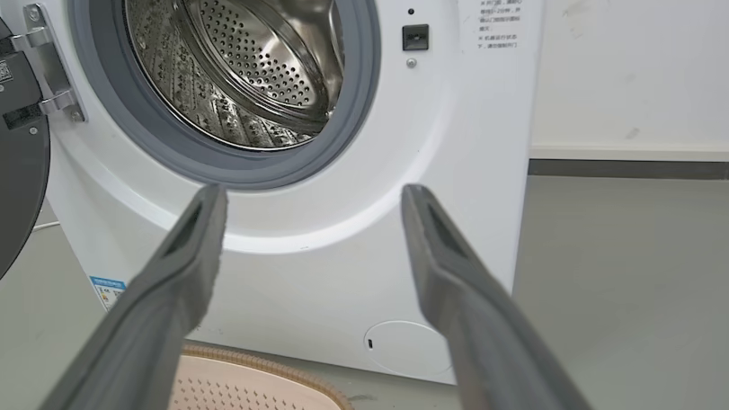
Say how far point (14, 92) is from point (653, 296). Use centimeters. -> About 93.8 centimeters apart.
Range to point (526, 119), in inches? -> About 15.3 inches from the camera.
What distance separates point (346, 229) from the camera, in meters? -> Roughly 0.504 meters from the viewpoint.
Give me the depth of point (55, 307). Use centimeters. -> Somewhere near 81.8 centimeters.
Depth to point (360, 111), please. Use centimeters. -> I'd say 43.1 centimeters.
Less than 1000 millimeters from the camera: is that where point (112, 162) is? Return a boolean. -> true
